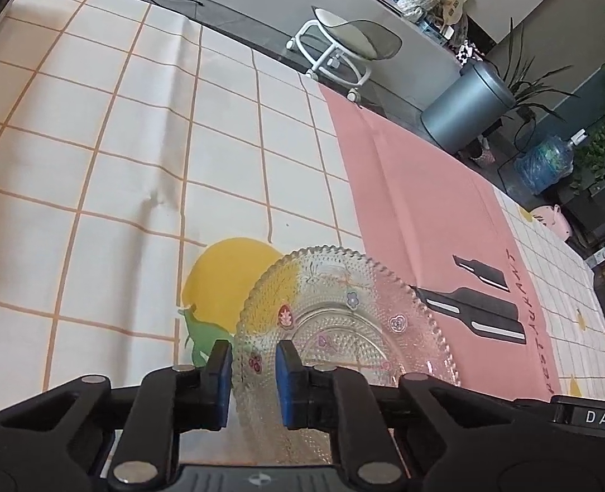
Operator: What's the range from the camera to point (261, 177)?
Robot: 23.9 cm
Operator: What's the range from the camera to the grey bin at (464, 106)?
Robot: 154.1 cm
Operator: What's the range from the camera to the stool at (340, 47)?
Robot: 117.9 cm
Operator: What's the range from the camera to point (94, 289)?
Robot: 14.6 cm
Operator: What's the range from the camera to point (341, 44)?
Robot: 117.9 cm
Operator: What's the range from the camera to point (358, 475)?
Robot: 5.9 cm
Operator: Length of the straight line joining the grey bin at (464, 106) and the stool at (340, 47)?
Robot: 65.1 cm
